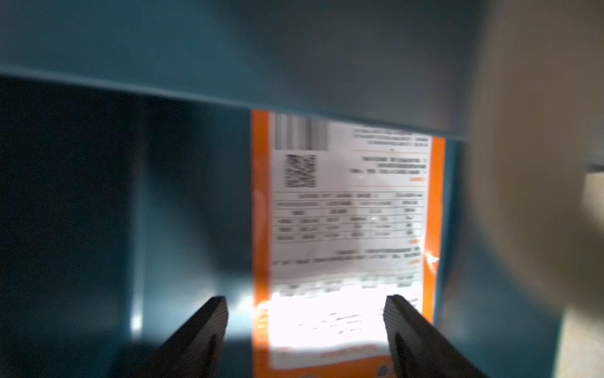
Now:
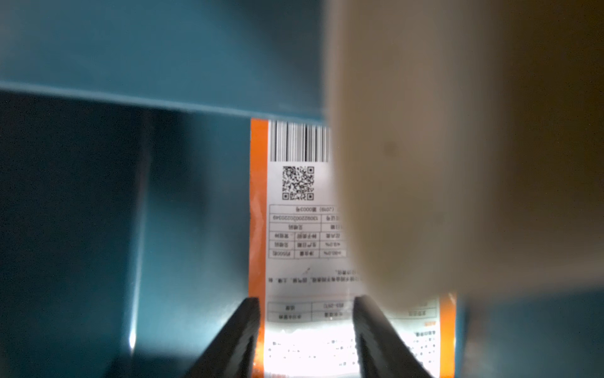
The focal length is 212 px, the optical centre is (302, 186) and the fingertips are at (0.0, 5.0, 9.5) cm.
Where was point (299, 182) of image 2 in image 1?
[301, 170]
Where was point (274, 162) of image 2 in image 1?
[277, 150]
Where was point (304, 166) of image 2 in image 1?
[306, 154]
